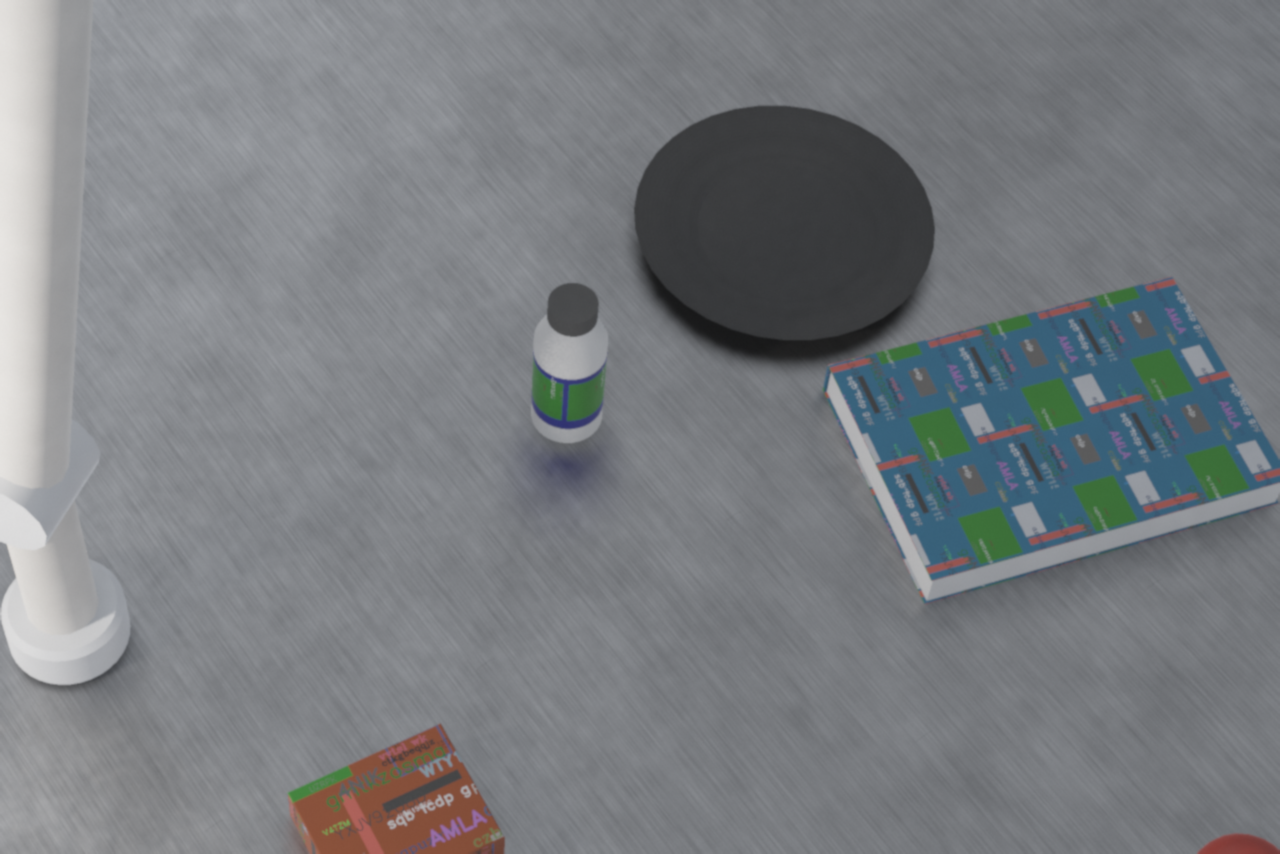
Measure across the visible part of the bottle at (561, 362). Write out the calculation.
Actual size ≈ 4.3 cm
Endpoints: (533, 361), (605, 364)
Size in pixels = √((605 - 533)² + (364 - 361)²) = 72 px
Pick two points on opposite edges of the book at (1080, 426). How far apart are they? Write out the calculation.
Actual size ≈ 24.2 cm
Endpoints: (869, 486), (1233, 383)
Size in pixels = √((1233 - 869)² + (486 - 383)²) = 378 px
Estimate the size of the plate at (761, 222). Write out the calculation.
Actual size ≈ 19.6 cm
Endpoints: (635, 222), (933, 222)
Size in pixels = 933 - 635 = 298 px
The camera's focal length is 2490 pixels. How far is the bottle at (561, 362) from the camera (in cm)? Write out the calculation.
Depth = focal length × actual size / size in pixels = 2490 × 4.3 / 72 = 148.7 cm
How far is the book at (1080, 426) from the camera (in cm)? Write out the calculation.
Depth = focal length × actual size / size in pixels = 2490 × 24.2 / 378 = 159.4 cm
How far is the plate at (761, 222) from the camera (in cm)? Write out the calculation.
Depth = focal length × actual size / size in pixels = 2490 × 19.6 / 298 = 163.8 cm
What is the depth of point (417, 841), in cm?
134.6
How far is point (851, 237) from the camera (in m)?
1.64
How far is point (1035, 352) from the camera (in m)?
1.56
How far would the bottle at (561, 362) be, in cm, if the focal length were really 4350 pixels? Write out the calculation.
Depth = focal length × actual size / size in pixels = 4350 × 4.3 / 72 = 259.8 cm
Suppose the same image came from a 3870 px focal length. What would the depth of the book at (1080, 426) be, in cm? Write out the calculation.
Depth = focal length × actual size / size in pixels = 3870 × 24.2 / 378 = 247.8 cm
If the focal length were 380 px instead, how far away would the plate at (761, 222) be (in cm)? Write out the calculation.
Depth = focal length × actual size / size in pixels = 380 × 19.6 / 298 = 25.0 cm
